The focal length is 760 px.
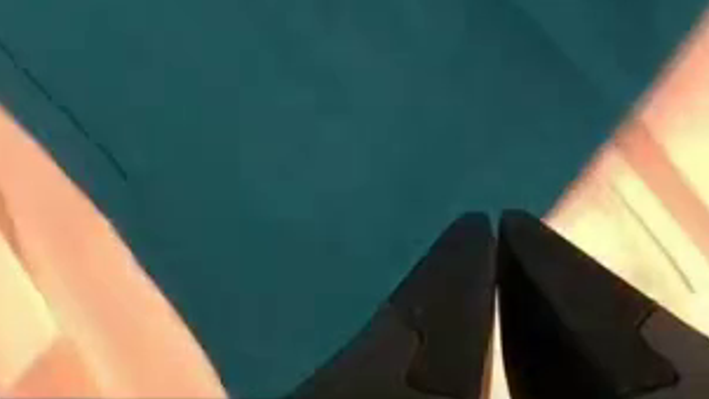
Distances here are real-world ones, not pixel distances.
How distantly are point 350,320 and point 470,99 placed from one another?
0.064 metres

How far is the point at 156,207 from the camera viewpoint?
0.709 ft

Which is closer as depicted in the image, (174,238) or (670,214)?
(670,214)

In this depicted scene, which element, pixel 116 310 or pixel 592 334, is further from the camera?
pixel 116 310

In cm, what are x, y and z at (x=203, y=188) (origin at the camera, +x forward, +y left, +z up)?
(20.5, 3.9, 0.3)

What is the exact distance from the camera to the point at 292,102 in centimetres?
18.2

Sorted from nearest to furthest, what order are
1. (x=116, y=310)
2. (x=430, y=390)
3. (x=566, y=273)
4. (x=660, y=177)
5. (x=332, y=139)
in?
(x=430, y=390) < (x=566, y=273) < (x=660, y=177) < (x=332, y=139) < (x=116, y=310)

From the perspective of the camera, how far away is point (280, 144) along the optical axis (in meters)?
0.187

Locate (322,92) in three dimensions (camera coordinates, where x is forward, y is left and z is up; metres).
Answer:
(0.177, 0.007, 0.025)

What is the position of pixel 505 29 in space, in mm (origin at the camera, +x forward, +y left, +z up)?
(148, -31, 34)

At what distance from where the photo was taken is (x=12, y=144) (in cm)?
24.4

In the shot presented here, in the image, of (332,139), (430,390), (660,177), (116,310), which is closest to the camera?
(430,390)

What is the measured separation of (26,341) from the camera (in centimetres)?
26.5

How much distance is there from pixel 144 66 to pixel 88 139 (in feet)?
0.108

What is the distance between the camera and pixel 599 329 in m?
0.069

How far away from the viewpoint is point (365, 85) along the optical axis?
17.0 centimetres

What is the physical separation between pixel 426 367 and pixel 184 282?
16.2 cm

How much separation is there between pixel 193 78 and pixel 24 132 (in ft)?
0.243

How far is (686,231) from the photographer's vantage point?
14.1cm

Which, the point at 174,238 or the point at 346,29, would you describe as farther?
the point at 174,238

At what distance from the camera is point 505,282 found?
0.090m
